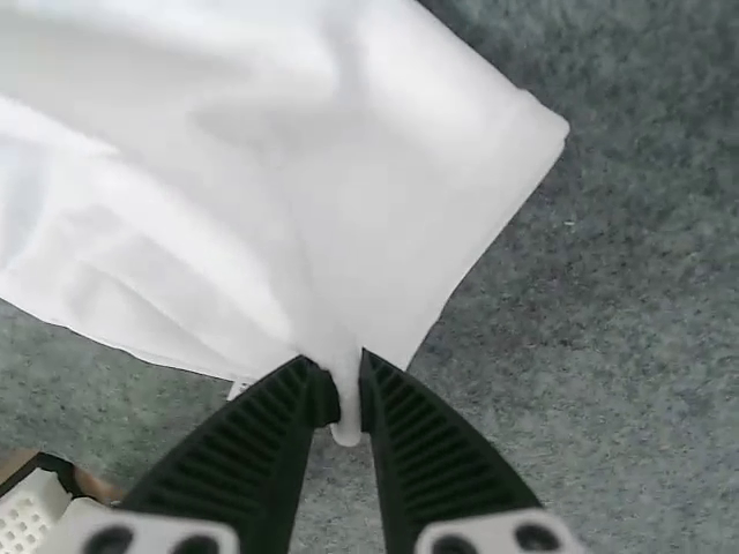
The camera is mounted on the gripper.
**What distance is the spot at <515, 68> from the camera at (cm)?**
The camera is 17.3 centimetres from the spot at <515, 68>.

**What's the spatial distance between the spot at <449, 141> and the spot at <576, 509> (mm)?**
About 198 millimetres.

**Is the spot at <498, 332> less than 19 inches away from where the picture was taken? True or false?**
True

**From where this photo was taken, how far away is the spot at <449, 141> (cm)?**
I'd estimate 16.8 centimetres.

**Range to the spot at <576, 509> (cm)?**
That's 25.9 centimetres.

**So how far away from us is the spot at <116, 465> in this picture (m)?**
Approximately 0.246 metres.

